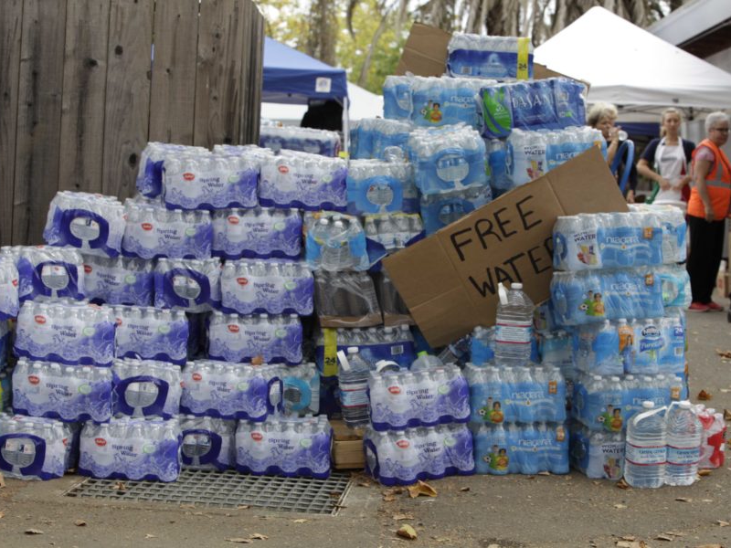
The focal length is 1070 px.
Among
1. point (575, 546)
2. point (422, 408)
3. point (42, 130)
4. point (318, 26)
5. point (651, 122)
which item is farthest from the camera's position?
point (318, 26)

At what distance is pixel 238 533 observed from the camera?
5023 millimetres

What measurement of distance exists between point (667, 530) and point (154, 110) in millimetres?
4261

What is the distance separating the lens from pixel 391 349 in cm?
662

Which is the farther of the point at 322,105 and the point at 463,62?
the point at 322,105

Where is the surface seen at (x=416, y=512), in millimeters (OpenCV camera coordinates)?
(257, 1212, 5448)

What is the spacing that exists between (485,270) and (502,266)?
103 millimetres

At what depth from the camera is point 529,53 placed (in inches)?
296

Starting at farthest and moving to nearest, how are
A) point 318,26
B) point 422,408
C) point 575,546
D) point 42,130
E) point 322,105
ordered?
point 318,26, point 322,105, point 42,130, point 422,408, point 575,546

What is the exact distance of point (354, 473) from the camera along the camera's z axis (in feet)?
20.5

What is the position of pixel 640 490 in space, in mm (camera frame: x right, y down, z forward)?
(1511, 1185, 5882)

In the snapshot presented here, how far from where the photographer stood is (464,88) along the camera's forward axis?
23.4 feet

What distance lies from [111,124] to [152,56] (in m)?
0.54

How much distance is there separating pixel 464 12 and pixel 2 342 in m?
28.4

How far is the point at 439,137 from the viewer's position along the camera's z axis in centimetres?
658

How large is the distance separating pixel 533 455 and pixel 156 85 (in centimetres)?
350

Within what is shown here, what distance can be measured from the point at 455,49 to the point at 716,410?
3234mm

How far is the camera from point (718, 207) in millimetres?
12109

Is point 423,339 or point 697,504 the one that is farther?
point 423,339

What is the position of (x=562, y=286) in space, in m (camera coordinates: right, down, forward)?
(1.14, 0.07, 6.22)

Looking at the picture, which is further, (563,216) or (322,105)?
(322,105)

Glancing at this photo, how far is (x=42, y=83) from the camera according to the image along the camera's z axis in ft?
23.4

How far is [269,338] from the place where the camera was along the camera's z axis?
252 inches
